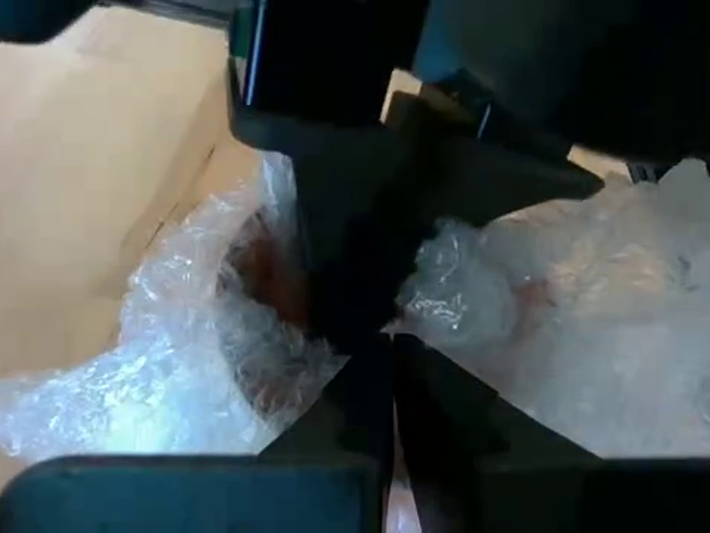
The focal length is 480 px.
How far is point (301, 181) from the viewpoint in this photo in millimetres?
101

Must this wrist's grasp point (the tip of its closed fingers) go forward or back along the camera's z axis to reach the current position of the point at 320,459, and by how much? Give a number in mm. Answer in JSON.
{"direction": "back", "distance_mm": 75}

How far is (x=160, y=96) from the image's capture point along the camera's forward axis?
11.19 inches

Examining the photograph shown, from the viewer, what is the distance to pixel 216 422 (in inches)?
4.65

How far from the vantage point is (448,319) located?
0.123 m

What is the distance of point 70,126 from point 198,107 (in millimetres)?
70

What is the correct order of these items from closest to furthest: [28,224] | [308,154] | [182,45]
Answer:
[308,154], [28,224], [182,45]

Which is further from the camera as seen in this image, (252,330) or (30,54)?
(30,54)

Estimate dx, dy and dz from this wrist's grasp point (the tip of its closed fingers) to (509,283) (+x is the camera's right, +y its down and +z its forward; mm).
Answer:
(33, -15, 20)

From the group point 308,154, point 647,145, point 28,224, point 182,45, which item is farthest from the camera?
point 182,45

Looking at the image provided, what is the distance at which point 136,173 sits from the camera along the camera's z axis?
25.0cm

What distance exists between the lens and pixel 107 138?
0.259 metres

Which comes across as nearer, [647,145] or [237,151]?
[647,145]

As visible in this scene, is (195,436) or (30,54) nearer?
(195,436)

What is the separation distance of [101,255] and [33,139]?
0.085m

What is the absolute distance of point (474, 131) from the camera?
0.105 meters

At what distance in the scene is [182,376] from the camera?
4.80 inches

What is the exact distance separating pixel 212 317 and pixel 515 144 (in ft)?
0.272

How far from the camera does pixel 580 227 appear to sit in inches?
5.53

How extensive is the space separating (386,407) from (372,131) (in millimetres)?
55

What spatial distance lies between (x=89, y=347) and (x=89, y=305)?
20 mm

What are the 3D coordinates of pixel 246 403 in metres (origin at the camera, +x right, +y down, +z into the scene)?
(-0.027, 0.034, 0.117)

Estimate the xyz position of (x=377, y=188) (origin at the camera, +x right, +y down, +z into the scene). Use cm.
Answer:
(0.5, -1.7, 10.6)

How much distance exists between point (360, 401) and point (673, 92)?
2.11 inches

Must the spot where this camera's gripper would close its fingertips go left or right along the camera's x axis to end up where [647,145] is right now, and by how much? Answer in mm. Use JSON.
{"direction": "right", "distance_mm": 22}

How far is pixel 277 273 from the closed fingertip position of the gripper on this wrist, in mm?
39

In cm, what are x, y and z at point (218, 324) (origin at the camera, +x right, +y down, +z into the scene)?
(-3.4, 1.5, 12.0)
